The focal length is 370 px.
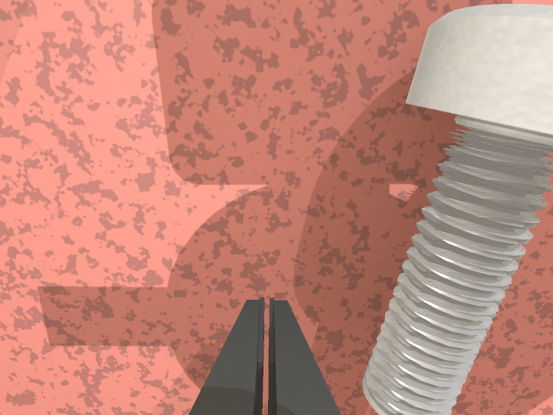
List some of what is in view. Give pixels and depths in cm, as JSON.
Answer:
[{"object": "bolt", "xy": [472, 214], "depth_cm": 6.4}]

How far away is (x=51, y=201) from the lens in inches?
3.53

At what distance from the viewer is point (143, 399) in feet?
0.363

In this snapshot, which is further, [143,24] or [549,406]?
[549,406]

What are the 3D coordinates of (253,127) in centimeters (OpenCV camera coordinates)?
(-0.5, -1.8, 8.5)

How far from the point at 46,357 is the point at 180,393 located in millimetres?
39

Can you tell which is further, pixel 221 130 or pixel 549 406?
pixel 549 406

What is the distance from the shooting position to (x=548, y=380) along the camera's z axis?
11.1 cm

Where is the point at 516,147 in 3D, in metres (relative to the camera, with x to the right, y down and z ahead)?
(0.040, -0.010, 0.062)

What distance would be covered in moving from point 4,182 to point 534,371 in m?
0.152

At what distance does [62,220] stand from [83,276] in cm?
1.6

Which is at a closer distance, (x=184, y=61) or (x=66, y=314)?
(x=184, y=61)

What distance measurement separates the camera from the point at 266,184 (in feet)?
0.293

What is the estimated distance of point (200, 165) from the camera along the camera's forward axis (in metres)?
0.088

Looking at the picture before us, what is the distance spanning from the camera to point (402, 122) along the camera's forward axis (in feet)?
0.279

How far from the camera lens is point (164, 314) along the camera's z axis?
10.1 cm

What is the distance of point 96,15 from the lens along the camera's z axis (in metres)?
0.077
